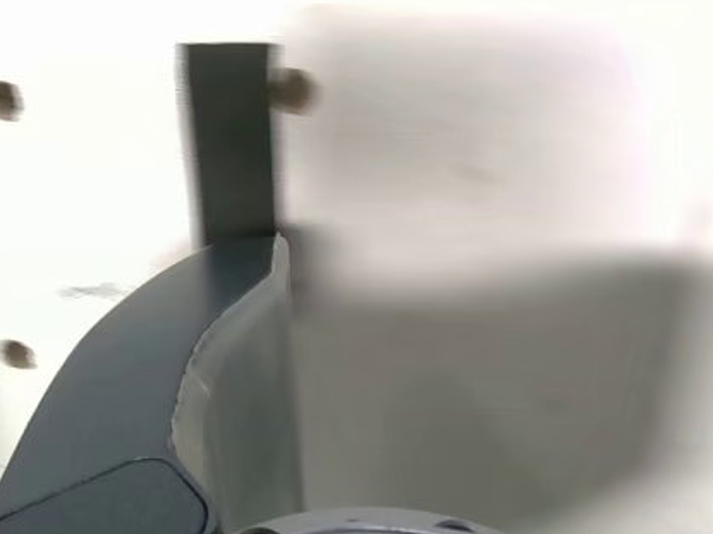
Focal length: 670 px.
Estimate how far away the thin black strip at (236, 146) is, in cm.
15.1
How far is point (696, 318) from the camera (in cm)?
15.4
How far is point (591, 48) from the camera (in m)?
0.130
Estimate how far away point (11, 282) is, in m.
0.166
